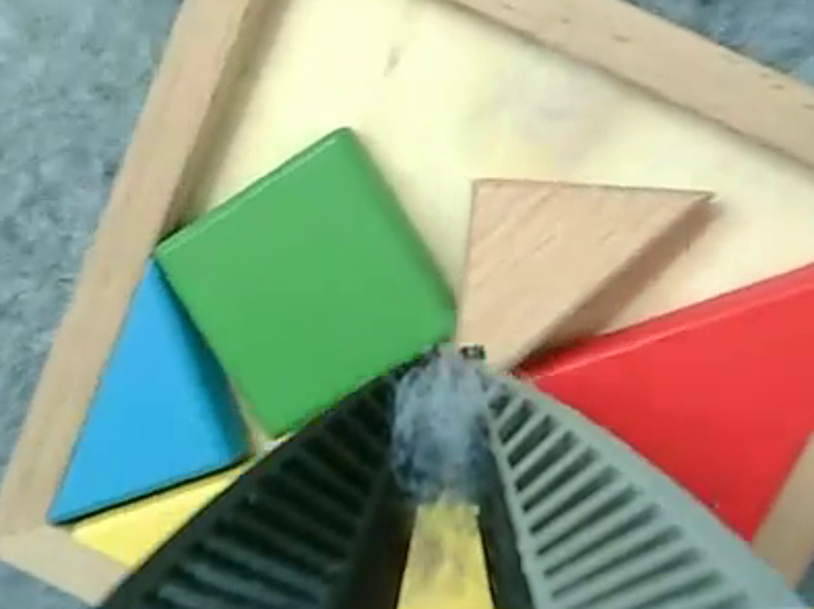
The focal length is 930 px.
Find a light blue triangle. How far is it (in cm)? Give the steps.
Location: (164, 424)
Opposite edges: (98, 390), (246, 449)
Span in pixels = √((246 − 98)² + (449 − 390)²) = 159 px
Real span ≈ 2.5 cm
Distance from the camera = focal length × real span ÷ span in pixels = 930 × 2.5 ÷ 159 = 14.6 cm
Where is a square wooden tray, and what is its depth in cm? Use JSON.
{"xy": [337, 7], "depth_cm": 14.0}
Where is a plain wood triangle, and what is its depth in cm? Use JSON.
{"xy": [550, 242], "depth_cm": 13.8}
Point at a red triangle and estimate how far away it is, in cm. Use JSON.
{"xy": [719, 387], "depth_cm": 13.4}
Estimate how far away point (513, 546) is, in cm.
9.6
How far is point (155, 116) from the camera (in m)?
0.14
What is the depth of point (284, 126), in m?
0.14
